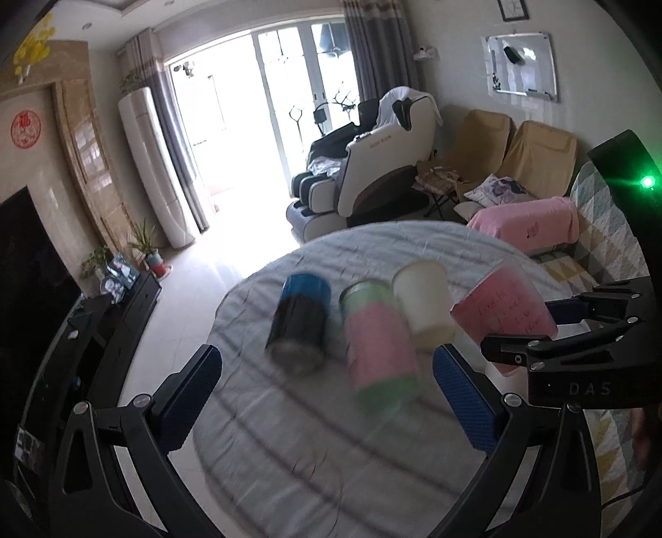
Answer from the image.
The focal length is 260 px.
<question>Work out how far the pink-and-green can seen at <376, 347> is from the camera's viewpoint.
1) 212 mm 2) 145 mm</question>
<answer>1)</answer>
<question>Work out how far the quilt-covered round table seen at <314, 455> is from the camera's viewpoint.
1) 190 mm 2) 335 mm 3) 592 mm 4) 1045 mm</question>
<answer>1)</answer>
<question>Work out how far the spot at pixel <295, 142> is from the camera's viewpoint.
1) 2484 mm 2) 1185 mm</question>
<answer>1)</answer>
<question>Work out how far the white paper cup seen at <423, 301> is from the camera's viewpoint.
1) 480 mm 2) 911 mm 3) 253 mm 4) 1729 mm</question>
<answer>3)</answer>
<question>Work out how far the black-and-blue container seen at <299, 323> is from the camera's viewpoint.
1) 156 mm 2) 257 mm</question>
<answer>2)</answer>
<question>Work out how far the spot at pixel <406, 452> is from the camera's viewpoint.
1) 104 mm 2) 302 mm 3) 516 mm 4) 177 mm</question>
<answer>4)</answer>
